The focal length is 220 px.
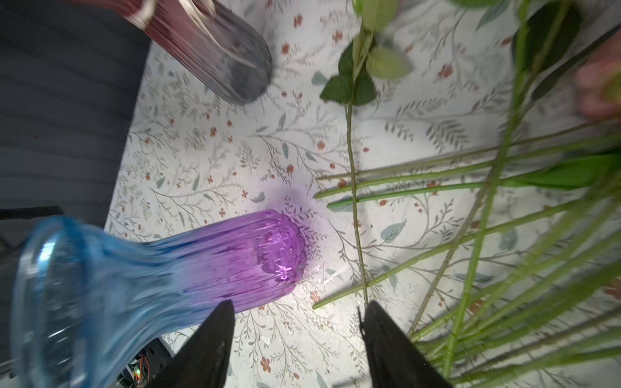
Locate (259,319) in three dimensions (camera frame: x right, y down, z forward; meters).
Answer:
(-0.057, 0.176, 0.312)

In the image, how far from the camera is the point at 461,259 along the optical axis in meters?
0.209

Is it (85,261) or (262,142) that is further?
(262,142)

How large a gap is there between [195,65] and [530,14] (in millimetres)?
340

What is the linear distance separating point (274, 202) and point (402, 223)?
0.168 meters

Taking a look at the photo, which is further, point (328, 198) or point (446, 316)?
point (328, 198)

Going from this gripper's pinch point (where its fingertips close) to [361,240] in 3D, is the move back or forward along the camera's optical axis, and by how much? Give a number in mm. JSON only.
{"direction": "forward", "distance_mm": 160}

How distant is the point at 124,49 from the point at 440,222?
0.719 meters

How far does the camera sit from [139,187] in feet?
1.589

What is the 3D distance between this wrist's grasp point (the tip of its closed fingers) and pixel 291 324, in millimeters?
227

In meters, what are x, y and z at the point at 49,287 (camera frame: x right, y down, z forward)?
(-0.104, 0.039, 0.091)

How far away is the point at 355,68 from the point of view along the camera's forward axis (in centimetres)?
24.9

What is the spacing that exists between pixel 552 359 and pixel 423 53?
0.283m

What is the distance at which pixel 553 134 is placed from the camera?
185 millimetres

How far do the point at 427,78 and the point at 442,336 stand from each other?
0.247 m

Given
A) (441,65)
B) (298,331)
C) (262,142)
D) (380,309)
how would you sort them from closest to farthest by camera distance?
(380,309) < (441,65) < (298,331) < (262,142)

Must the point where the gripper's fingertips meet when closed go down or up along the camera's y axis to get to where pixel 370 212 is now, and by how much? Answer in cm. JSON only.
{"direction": "up", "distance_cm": 2.5}

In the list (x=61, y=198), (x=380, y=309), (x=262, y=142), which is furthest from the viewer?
(x=61, y=198)

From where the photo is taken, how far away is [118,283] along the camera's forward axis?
0.365 ft

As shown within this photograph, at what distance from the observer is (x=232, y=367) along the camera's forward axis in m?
0.328

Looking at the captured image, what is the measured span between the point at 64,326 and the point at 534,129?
338mm

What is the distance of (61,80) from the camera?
1.477 feet

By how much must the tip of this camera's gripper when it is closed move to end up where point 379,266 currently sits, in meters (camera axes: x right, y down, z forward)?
(0.090, 0.031, 0.149)

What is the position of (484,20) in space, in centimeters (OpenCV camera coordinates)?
(18.3, -15.5, 21.4)

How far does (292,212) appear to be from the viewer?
0.983 feet

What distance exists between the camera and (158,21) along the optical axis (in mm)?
211

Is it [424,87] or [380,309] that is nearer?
[380,309]
